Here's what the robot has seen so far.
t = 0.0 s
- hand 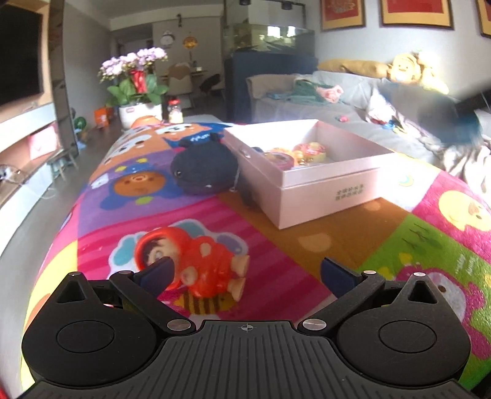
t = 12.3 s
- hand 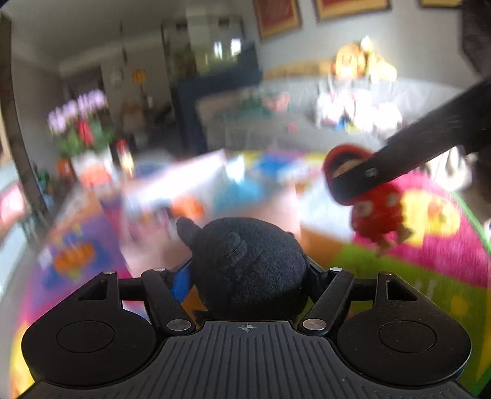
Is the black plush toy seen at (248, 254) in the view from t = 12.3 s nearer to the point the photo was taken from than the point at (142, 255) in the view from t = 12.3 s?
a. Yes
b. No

a

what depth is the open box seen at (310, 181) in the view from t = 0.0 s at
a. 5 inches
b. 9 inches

b

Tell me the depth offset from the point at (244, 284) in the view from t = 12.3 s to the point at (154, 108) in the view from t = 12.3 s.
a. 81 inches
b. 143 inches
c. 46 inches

b

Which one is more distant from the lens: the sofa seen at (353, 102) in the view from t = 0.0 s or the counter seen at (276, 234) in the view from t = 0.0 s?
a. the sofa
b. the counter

a

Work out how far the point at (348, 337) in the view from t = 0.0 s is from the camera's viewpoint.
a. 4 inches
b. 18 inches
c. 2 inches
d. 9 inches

c

